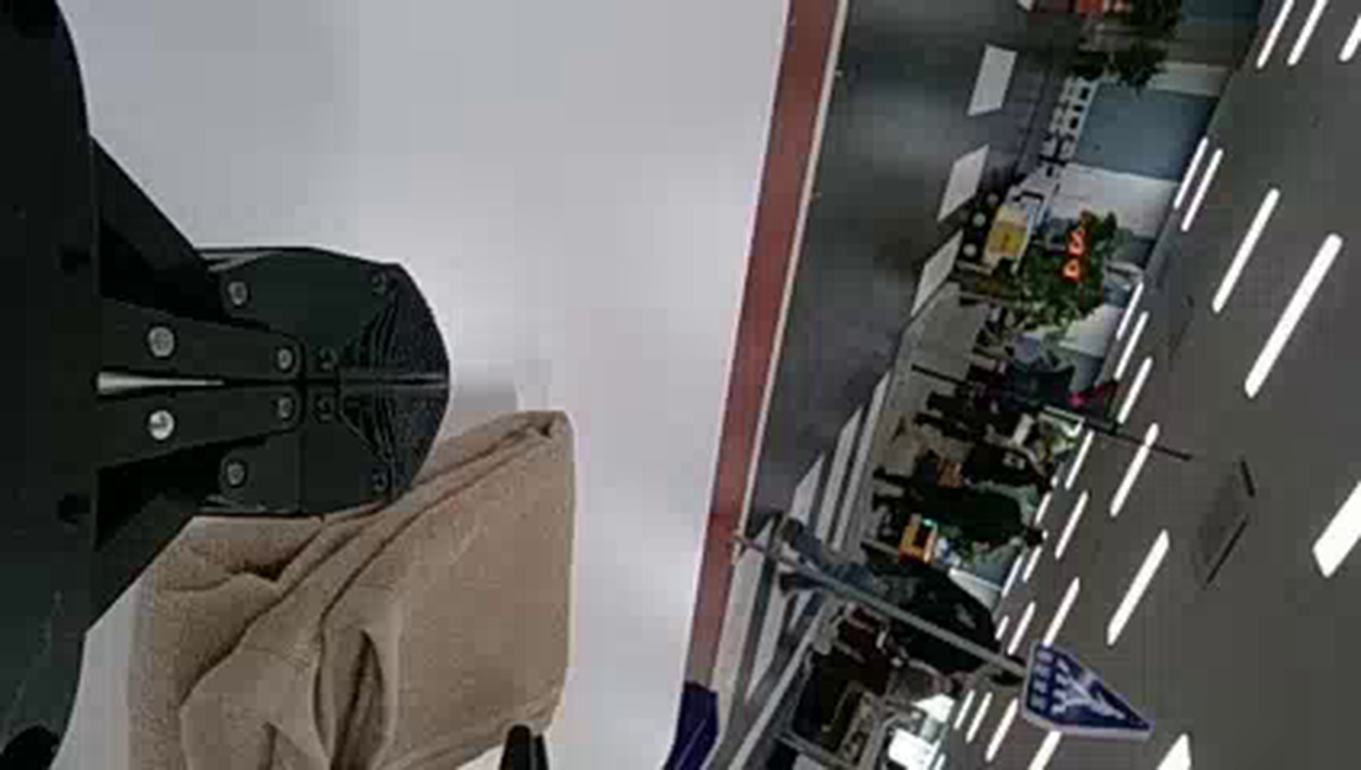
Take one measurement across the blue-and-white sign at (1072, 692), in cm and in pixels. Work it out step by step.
Real span ≈ 43.3 cm
Edges: (1025, 683), (1129, 704)
Span in the image = √((1129 - 1025)² + (704 - 683)²) = 106 px
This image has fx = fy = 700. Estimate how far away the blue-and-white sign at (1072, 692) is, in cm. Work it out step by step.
Depth = focal length × real span / span in the image = 700 × 43.3 / 106 = 285.9 cm
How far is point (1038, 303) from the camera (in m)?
8.383
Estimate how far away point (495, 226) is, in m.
0.318
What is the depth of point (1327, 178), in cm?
554.1
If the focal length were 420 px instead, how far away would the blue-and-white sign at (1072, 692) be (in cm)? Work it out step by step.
Depth = focal length × real span / span in the image = 420 × 43.3 / 106 = 171.6 cm
